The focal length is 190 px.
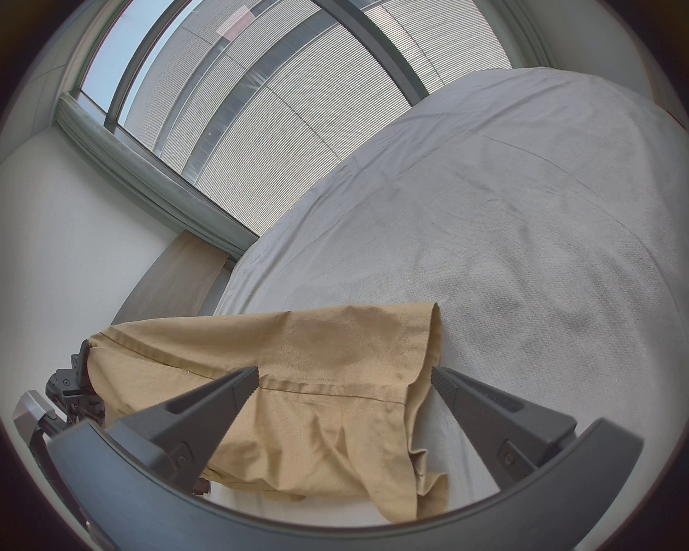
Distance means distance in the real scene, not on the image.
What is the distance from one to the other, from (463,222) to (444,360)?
0.16 metres

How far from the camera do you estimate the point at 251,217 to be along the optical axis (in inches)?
47.19

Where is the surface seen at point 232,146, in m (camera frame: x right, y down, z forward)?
(-0.682, -0.786, 0.879)

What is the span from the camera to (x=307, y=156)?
0.99 meters

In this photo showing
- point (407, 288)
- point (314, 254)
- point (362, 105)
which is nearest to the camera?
point (407, 288)

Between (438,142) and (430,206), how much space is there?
0.752 ft

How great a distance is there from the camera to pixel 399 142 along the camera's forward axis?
1.569 feet

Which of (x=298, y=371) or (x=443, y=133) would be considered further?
(x=443, y=133)

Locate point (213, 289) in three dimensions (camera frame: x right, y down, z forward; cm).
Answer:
(-86.4, 8.9, 106.7)

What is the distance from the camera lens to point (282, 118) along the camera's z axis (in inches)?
32.45

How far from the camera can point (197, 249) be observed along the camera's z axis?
1.08 meters

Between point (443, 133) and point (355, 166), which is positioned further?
point (355, 166)

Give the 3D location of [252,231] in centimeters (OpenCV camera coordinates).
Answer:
(-68.2, -32.3, 126.1)

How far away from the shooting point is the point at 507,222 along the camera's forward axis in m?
0.15

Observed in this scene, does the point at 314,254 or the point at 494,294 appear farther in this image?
the point at 314,254

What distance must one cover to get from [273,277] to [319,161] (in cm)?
85.1

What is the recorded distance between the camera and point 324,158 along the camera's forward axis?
39.48 inches

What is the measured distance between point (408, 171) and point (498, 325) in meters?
0.34

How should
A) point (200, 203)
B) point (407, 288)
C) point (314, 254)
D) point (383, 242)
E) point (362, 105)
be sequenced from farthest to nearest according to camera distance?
point (200, 203), point (362, 105), point (314, 254), point (383, 242), point (407, 288)

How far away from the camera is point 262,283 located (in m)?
0.57

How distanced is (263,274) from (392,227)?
1.592 ft

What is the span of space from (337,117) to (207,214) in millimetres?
1006

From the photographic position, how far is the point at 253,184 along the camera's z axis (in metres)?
1.05
